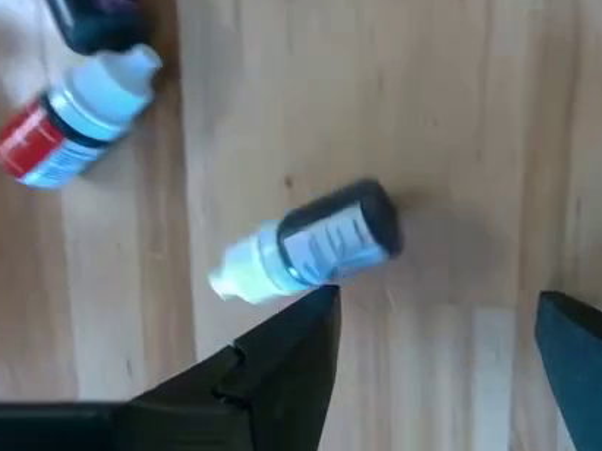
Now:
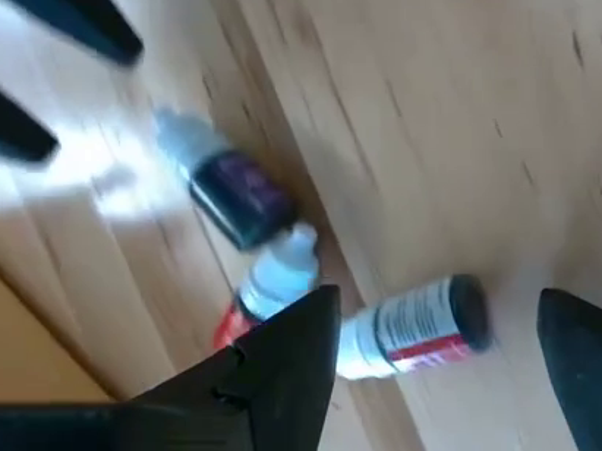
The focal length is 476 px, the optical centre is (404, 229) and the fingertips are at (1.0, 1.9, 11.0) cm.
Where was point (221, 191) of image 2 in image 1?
out of view
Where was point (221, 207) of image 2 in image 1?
out of view
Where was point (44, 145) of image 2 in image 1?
out of view
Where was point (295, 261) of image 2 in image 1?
[127, 82]
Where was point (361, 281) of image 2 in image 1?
[190, 128]
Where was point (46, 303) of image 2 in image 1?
out of view
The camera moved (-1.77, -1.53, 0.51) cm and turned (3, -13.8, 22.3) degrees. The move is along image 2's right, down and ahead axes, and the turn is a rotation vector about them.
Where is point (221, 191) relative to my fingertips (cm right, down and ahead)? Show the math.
Match in image 1: out of view, so can't triangulate
Depth by eye ≈ 11.7 cm
Right of the camera = (x − centre x) × depth ÷ focal length = (221 − 404) × 11.7 ÷ 476 = -4.5 cm
Down from the camera = (y − centre y) × depth ÷ focal length = (191 − 229) × 11.7 ÷ 476 = -0.9 cm
Offset = (right, down, depth) − fingertips = (-4.5, -0.9, 11.7) − (1.0, 1.9, 11.0) = (-5.5, -2.8, 0.7) cm
Would the fingertips close on that exact spot? no
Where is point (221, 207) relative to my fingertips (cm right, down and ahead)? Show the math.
Match in image 1: out of view, so can't triangulate
Depth by eye ≈ 11.8 cm
Right of the camera = (x − centre x) × depth ÷ focal length = (221 − 404) × 11.8 ÷ 476 = -4.5 cm
Down from the camera = (y − centre y) × depth ÷ focal length = (207 − 229) × 11.8 ÷ 476 = -0.5 cm
Offset = (right, down, depth) − fingertips = (-4.5, -0.5, 11.8) − (1.0, 1.9, 11.0) = (-5.5, -2.4, 0.8) cm
Would the fingertips close on that exact spot? no
